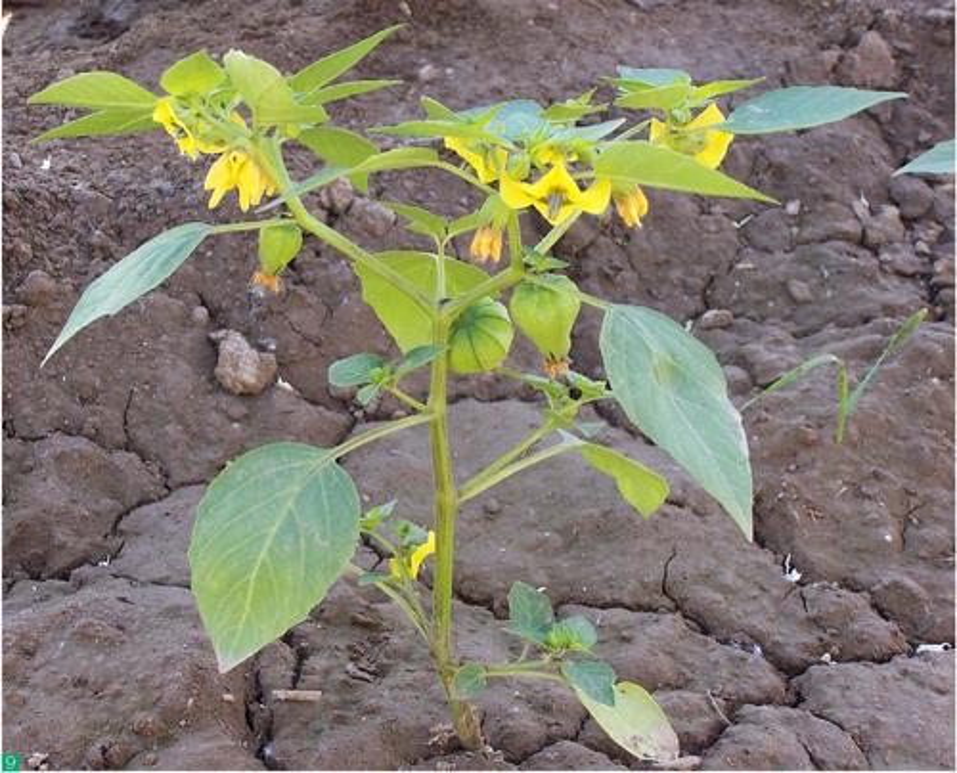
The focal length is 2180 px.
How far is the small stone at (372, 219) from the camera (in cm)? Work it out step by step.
Edges: (352, 202), (391, 230)
Actual size ≈ 2.0 cm
Size in pixels = √((391 − 352)² + (230 − 202)²) = 48 px
Distance = focal length × actual size ÷ size in pixels = 2180 × 2.0 ÷ 48 = 90.8 cm
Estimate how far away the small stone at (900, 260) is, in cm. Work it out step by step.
Edges: (878, 254), (928, 269)
Actual size ≈ 2.3 cm
Size in pixels = √((928 − 878)² + (269 − 254)²) = 52 px
Distance = focal length × actual size ÷ size in pixels = 2180 × 2.3 ÷ 52 = 96.4 cm
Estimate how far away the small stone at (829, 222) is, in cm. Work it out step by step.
Edges: (798, 229), (862, 227)
Actual size ≈ 2.9 cm
Size in pixels = √((862 − 798)² + (229 − 227)²) = 64 px
Distance = focal length × actual size ÷ size in pixels = 2180 × 2.9 ÷ 64 = 98.8 cm
